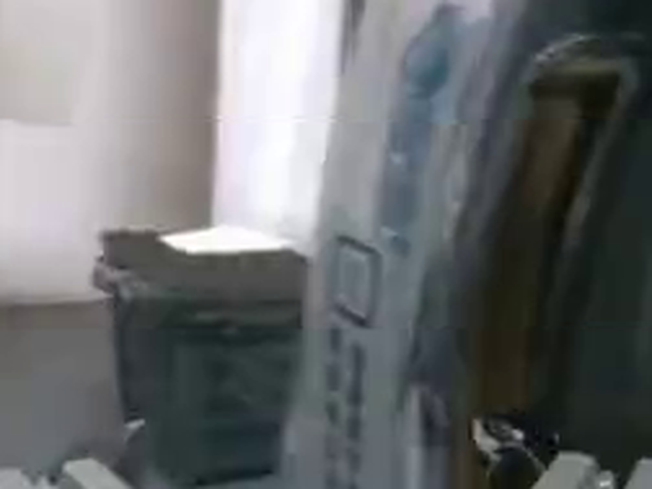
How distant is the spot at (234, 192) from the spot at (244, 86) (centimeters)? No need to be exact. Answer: 25 cm.
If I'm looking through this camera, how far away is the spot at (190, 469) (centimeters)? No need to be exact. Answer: 161 cm.
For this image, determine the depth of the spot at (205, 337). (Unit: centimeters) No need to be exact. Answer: 156 cm.
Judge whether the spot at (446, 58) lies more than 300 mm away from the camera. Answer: No.
